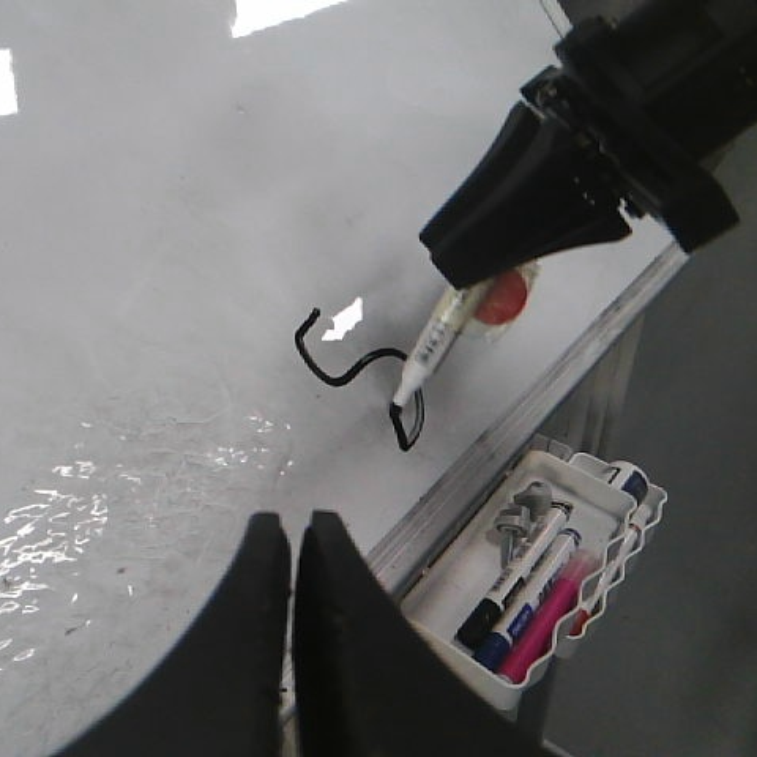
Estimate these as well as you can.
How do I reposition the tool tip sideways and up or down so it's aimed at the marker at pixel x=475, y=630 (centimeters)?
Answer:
Right: 12.0 centimetres / down: 26.8 centimetres
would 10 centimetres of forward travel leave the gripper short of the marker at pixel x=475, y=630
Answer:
Yes
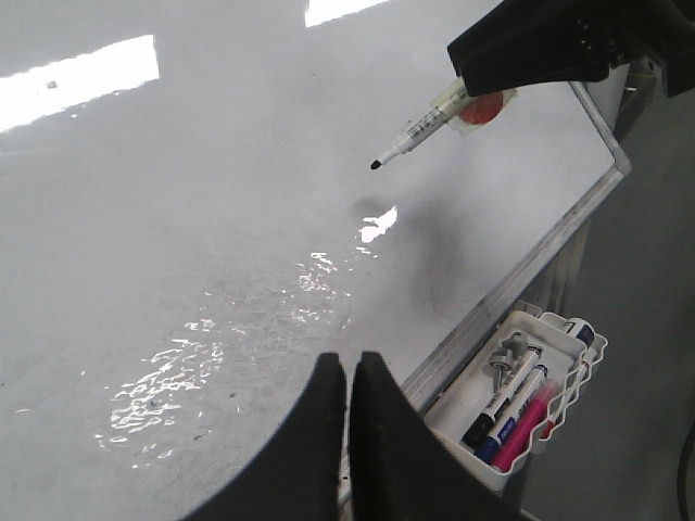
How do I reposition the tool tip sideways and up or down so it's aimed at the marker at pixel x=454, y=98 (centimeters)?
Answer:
Right: 6.5 centimetres / up: 3.9 centimetres
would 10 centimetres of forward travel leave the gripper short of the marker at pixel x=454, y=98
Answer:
Yes
